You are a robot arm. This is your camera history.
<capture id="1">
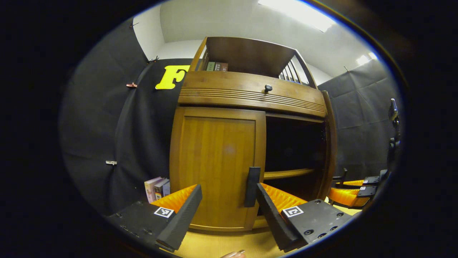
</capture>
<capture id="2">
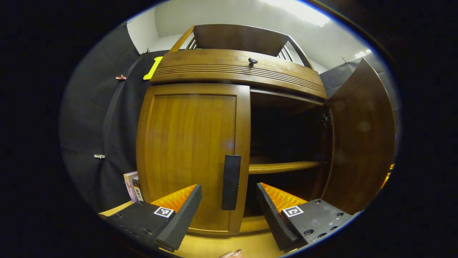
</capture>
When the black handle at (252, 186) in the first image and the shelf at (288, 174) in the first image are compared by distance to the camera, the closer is the black handle.
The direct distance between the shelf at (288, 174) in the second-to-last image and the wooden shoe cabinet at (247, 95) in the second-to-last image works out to 33.5 cm.
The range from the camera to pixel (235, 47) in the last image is 60.1 cm.
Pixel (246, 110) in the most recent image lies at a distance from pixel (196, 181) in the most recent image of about 21.9 cm.
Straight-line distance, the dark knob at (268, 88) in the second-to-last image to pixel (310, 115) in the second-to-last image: 20.5 cm.
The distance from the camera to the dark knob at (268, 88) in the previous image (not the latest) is 33.0 cm.
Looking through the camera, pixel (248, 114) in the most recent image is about 25.5 cm away.
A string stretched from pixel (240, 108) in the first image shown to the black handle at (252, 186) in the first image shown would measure 25.8 cm.
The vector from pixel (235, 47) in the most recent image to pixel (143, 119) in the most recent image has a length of 76.8 cm.
